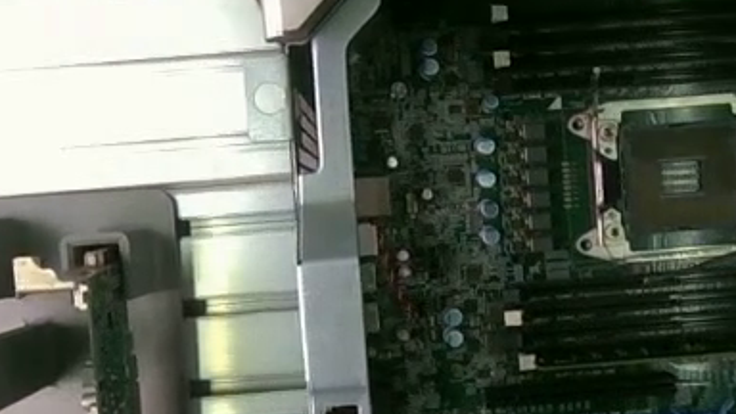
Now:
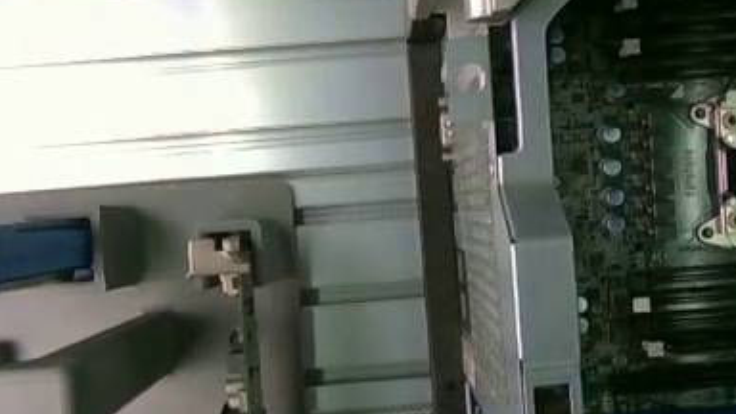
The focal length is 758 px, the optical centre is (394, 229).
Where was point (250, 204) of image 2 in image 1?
[131, 215]
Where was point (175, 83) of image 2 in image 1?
[57, 95]
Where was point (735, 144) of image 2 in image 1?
[612, 156]
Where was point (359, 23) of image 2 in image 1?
[240, 35]
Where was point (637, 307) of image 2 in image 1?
[508, 320]
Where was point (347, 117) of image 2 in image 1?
[229, 129]
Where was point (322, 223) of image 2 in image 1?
[209, 234]
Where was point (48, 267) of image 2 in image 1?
out of view
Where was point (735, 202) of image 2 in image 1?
[612, 214]
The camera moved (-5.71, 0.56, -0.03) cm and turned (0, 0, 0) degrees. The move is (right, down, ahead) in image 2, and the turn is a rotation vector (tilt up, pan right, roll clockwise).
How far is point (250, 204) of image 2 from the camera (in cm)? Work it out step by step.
In image 1: (131, 215)
Lens distortion: small
With the camera's turn undone = (131, 215) rotated by (0, 0, 0) degrees = (131, 215)
Shift in x = 131 - 250 = -119 px
Pixels from centre = 131 - 394 = -263 px
Depth = (focal length * move right - pixels from centre * move ahead) / shift = (758 * (-5.71) - (-263) * (-0.03)) / (-119) = (-4328.18 - 7.89) / (-119) = -4336.07 / (-119) = 36.4 cm
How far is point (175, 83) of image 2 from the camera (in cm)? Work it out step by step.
In image 1: (57, 95)
Lens distortion: small
With the camera's turn undone = (57, 95) rotated by (0, 0, 0) degrees = (57, 95)
Shift in x = 57 - 175 = -118 px
Pixels from centre = 57 - 394 = -337 px
Depth = (focal length * move right - pixels from centre * move ahead) / shift = (758 * (-5.71) - (-337) * (-0.03)) / (-118) = (-4328.18 - 10.11) / (-118) = -4338.29 / (-118) = 36.8 cm
